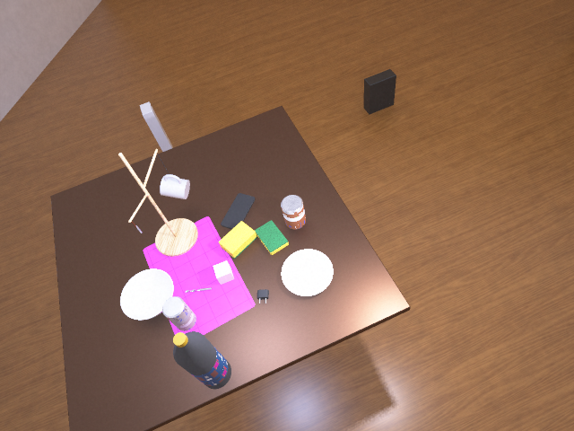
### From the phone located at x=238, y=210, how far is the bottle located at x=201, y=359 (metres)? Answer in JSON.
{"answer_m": 0.6}

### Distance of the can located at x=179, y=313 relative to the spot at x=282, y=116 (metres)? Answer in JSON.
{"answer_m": 1.0}

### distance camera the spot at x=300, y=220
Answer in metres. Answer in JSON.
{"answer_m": 1.4}

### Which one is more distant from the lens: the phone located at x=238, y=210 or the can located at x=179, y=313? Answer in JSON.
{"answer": "phone"}

